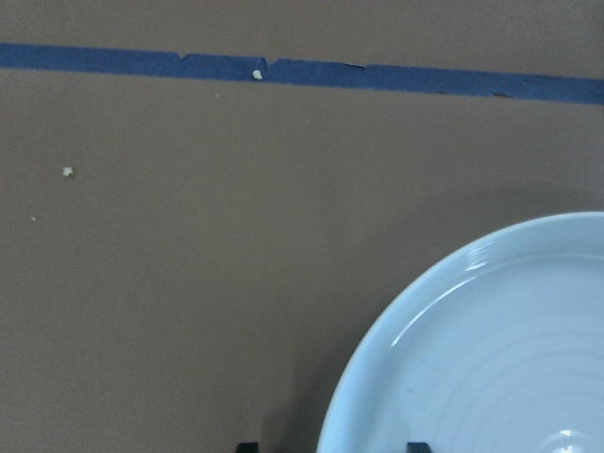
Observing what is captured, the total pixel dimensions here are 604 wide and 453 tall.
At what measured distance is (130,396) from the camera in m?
0.16

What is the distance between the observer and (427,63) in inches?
6.54

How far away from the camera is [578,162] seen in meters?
0.17

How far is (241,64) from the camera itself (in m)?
0.16

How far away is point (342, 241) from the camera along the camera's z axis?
16.2cm

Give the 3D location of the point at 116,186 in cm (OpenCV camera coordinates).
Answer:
(-6.8, -1.5, 16.1)

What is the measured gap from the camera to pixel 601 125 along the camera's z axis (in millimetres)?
166

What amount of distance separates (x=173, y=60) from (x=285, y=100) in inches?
1.76

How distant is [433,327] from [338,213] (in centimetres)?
5.3

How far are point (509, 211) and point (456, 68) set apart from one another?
5.8cm

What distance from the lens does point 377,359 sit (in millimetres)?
152

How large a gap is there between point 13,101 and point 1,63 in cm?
1.5

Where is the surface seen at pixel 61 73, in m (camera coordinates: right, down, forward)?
(-0.090, -0.058, 0.163)

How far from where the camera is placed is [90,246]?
16.0 cm

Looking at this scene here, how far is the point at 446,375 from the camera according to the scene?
0.15m

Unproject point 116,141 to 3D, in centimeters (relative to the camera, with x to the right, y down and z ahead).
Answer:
(-6.9, -3.2, 16.2)

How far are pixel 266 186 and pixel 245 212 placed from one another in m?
0.01

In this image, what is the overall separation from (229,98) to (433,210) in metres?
0.09
